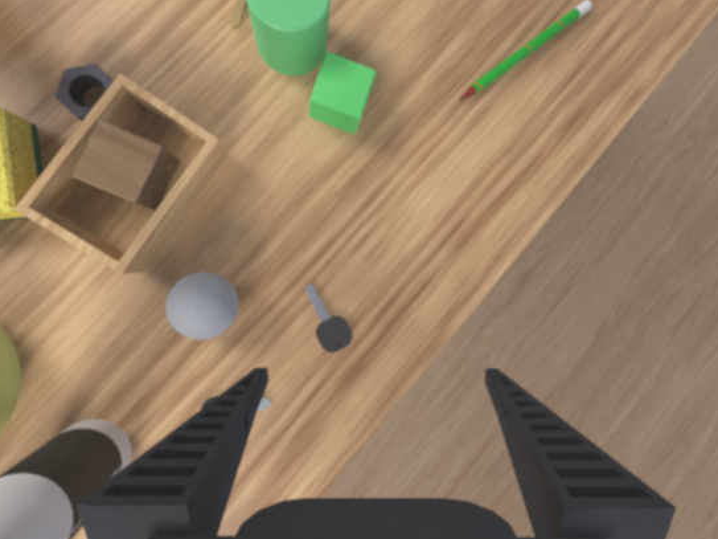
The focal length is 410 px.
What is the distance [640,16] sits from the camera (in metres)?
0.329

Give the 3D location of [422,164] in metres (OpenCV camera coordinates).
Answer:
(0.049, -0.079, 0.309)

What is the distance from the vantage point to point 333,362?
0.997 feet

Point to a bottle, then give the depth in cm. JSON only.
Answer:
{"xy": [37, 499], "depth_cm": 20.4}

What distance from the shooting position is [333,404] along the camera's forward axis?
1.000 ft

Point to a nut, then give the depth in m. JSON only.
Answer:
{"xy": [79, 86], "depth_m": 0.272}

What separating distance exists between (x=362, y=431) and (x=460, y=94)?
0.263 meters

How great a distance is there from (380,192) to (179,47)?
0.171 metres

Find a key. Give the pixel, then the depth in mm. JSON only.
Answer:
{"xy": [329, 326], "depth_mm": 300}

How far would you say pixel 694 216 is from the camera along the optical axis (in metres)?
1.383

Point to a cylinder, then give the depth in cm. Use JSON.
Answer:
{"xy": [288, 9], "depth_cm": 23.5}

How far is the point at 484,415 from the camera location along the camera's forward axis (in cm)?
130.2

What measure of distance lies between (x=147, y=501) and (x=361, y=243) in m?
0.213

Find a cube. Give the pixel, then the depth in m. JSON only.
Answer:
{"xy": [126, 166], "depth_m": 0.246}

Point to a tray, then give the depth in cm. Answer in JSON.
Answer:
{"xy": [109, 213], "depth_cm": 28.0}

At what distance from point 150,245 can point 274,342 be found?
0.103m

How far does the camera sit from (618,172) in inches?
52.91

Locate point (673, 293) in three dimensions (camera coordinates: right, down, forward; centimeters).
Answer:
(108.1, 8.1, 137.8)

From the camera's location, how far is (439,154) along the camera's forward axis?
1.018 feet

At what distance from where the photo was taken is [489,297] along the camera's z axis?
4.253 feet
